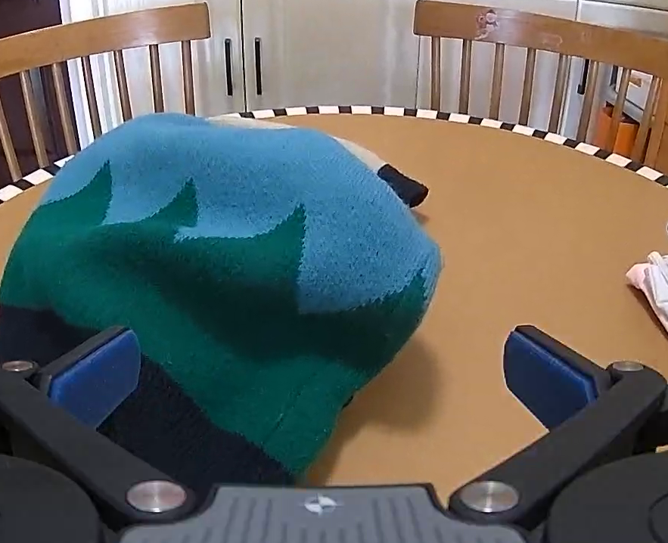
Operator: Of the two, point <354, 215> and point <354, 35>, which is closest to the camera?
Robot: Point <354, 215>
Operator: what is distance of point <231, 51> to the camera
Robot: About 49.3 in
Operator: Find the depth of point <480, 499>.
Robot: About 2.4 in
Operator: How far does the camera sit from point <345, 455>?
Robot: About 12.6 in
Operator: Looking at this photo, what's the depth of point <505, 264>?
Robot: About 18.8 in
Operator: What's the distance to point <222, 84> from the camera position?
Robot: About 51.0 in
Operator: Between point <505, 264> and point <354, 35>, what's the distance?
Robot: About 37.7 in
